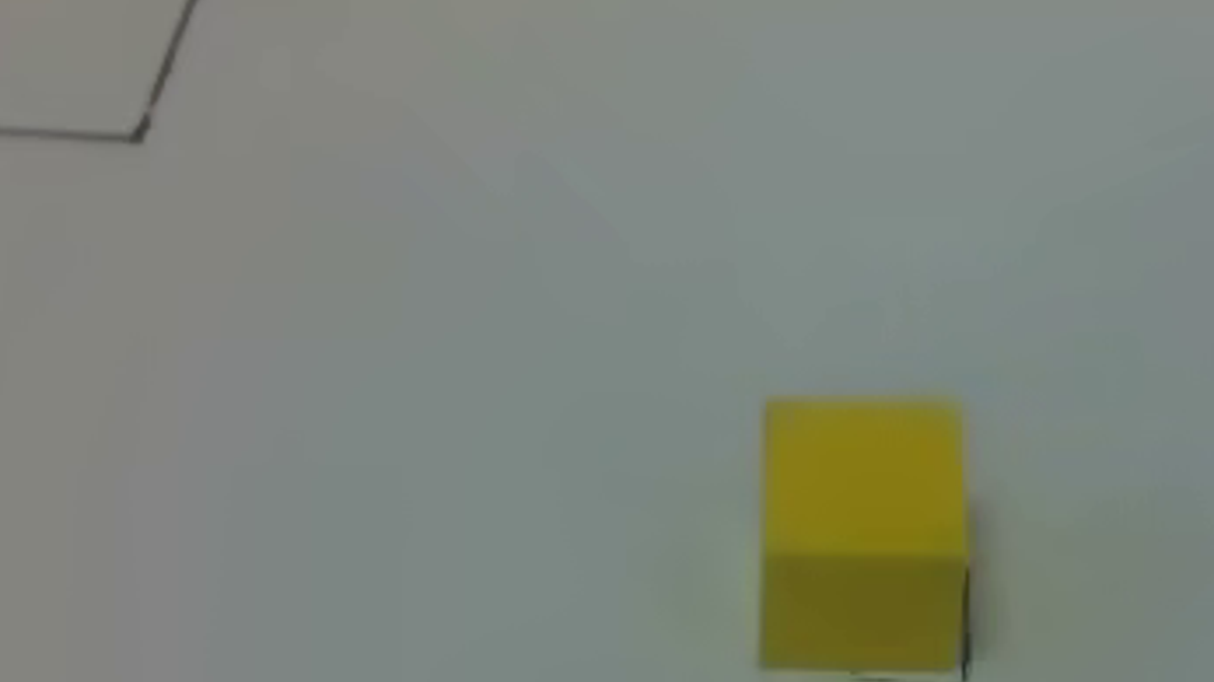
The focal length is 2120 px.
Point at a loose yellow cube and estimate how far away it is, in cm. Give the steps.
Position in the image: (858, 529)
Edge pixels: (865, 400), (865, 673)
Span in the image = 673 - 400 = 273 px
Physical span ~ 5.6 cm
Depth = focal length * physical span / span in the image = 2120 * 5.6 / 273 = 43.5 cm
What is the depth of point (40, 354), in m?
0.475
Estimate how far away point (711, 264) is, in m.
0.511
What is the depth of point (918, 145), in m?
0.544
